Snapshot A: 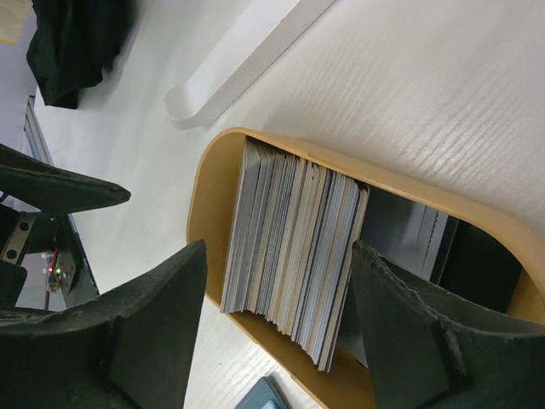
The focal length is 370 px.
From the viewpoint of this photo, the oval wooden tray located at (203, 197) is 21.0cm away.
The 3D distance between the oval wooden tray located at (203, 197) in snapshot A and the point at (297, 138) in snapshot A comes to 6.5cm.
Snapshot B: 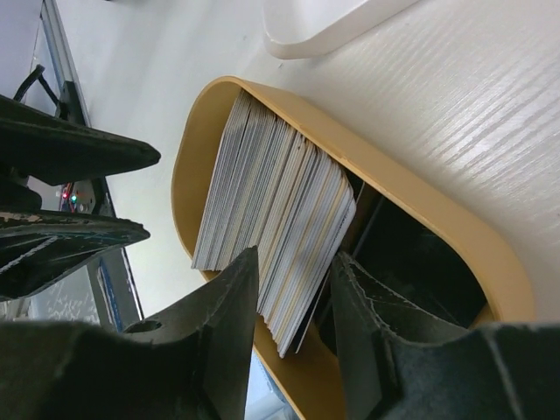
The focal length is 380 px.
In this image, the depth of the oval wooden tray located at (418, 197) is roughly 12.9cm.
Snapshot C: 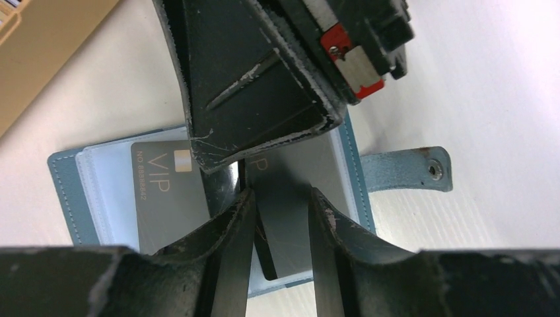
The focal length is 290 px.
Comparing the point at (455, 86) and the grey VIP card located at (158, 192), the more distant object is the point at (455, 86).
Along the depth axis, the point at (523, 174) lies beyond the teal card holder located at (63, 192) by 2.5cm.
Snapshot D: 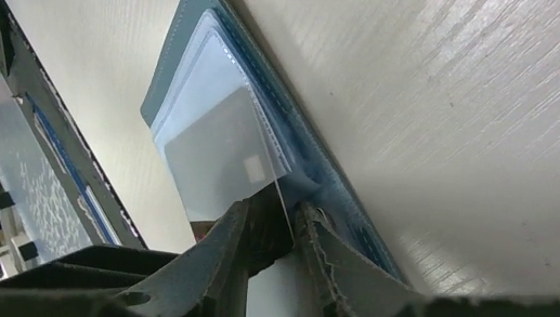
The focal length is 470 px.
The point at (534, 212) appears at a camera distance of 10.1cm.
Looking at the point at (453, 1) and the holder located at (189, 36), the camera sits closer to the point at (453, 1).
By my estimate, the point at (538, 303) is 3.4cm from the camera.
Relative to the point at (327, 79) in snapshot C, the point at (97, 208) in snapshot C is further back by 7.2cm.
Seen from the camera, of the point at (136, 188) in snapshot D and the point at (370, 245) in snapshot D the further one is the point at (136, 188) in snapshot D.
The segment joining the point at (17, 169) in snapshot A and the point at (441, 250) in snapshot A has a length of 22.3cm.
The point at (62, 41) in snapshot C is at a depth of 13.0cm.
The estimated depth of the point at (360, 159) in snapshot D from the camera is 13.6cm.
